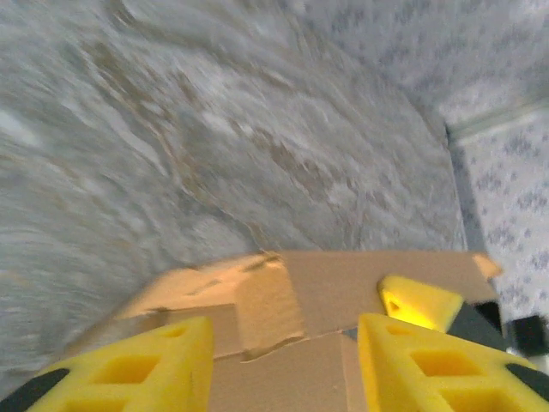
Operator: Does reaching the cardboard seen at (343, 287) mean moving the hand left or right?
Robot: Right.
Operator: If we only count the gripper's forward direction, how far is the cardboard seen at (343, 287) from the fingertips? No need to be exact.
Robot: Approximately 2 inches.
